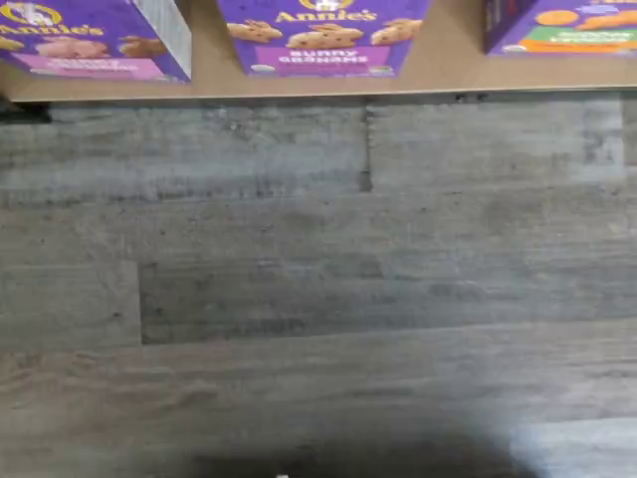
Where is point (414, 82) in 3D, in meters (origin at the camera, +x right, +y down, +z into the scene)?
(0.080, -0.153, 0.549)

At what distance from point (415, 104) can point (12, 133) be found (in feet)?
1.35

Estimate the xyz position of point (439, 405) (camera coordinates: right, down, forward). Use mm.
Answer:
(114, 158, 611)

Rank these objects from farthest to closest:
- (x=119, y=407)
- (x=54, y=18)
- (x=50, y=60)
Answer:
(x=119, y=407)
(x=50, y=60)
(x=54, y=18)

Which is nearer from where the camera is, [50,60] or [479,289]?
[50,60]

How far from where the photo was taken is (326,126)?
2.025ft

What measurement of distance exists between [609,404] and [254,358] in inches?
14.37

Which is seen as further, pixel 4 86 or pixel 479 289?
pixel 479 289

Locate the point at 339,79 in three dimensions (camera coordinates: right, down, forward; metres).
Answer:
(0.012, -0.154, 0.543)

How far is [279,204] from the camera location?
0.61 metres

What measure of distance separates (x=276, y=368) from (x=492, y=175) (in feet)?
0.97

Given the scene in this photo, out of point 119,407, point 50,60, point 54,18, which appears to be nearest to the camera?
point 54,18

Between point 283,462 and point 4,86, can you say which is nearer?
point 4,86

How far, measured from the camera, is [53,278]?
1.990ft

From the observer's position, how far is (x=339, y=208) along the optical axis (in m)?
0.61

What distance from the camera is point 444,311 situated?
0.61 metres

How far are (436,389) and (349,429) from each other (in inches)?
3.81

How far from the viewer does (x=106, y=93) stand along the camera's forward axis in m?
0.54

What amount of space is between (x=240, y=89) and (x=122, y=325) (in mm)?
262

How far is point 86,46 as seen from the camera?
0.43 m

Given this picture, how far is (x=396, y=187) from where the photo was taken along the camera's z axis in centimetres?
61.7

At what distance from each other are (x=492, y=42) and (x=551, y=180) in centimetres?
16.9

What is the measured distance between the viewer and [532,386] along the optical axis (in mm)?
614
